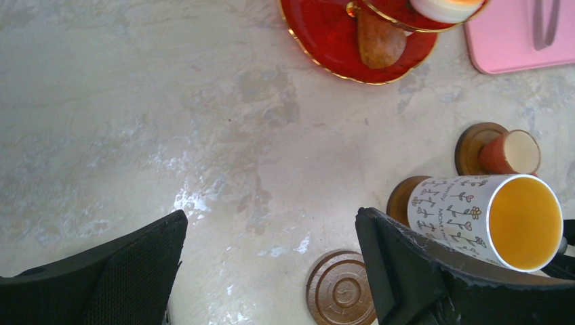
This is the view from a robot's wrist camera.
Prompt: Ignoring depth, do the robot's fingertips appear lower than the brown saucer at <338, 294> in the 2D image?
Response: no

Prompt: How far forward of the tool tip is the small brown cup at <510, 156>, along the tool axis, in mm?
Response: 190 millimetres

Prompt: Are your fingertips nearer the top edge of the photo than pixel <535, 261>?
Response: yes

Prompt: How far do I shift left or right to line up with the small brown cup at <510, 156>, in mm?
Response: right: 303 millimetres

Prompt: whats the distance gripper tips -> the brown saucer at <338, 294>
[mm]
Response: 287 millimetres

